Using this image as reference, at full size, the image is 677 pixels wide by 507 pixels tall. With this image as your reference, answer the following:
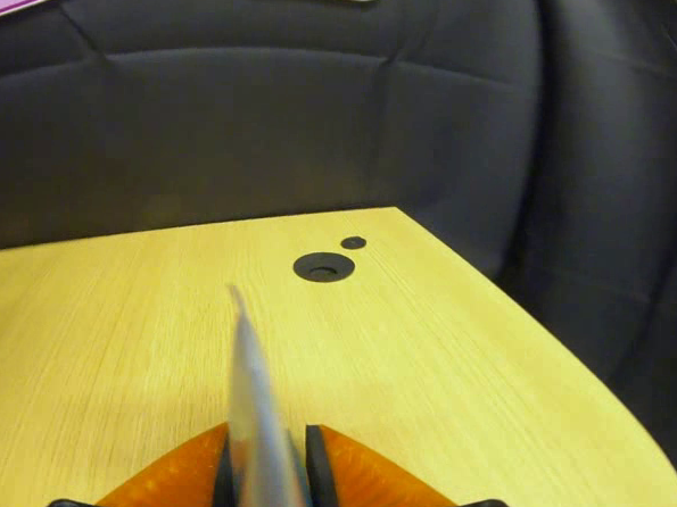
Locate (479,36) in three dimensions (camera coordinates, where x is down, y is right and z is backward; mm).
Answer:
(-336, 213, -391)

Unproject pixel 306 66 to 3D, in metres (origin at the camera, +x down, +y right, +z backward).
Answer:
(-0.231, -0.025, -0.347)

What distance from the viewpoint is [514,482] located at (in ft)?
0.466

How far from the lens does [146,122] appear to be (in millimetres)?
320

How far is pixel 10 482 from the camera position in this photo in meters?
0.097

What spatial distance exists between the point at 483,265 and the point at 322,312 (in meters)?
0.422

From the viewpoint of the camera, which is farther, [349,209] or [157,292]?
[349,209]

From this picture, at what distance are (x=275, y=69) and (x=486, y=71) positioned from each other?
298mm

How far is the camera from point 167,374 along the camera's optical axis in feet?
0.678

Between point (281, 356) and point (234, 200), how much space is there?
25.7cm

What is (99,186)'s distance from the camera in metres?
0.344

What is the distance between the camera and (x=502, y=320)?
0.916ft

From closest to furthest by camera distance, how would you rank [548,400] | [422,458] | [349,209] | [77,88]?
[422,458] < [548,400] < [77,88] < [349,209]

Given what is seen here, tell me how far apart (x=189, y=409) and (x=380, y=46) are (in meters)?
0.442

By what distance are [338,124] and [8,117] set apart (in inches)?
14.99

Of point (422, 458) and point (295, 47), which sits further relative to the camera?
point (295, 47)

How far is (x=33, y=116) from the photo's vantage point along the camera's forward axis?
0.256 m

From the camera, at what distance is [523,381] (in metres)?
0.214

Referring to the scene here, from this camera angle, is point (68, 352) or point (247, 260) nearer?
point (68, 352)

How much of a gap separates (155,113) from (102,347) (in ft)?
0.882

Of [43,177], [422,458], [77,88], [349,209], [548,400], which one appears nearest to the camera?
[422,458]

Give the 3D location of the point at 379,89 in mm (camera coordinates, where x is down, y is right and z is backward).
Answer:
(-220, 56, -392)

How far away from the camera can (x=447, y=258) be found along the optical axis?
1.233ft
